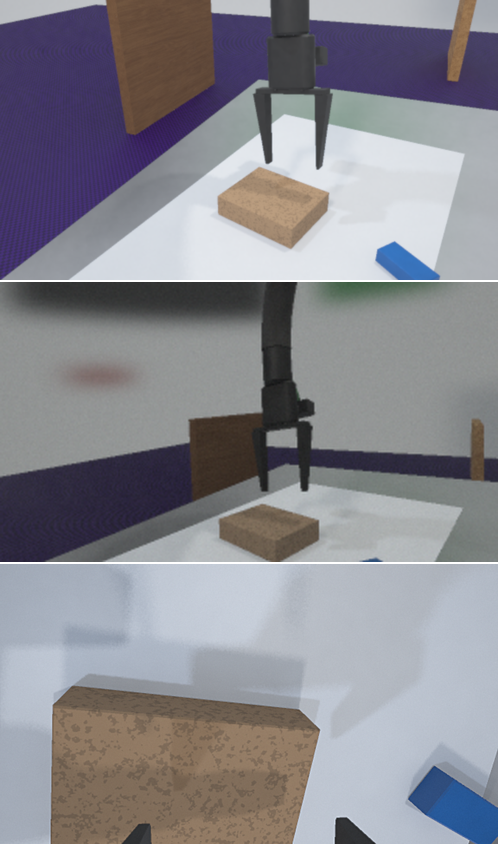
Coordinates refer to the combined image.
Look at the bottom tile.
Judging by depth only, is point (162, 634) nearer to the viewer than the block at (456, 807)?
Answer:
Yes.
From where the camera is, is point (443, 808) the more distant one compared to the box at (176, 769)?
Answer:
Yes.
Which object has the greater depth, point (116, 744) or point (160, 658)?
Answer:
Of the pair point (116, 744) and point (160, 658), the one farther out is point (160, 658).
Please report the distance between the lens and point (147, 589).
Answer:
The distance between the camera and point (147, 589) comes out to 15.5 cm.
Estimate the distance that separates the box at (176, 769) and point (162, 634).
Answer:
The actual distance between the box at (176, 769) and point (162, 634) is close to 6.2 cm.
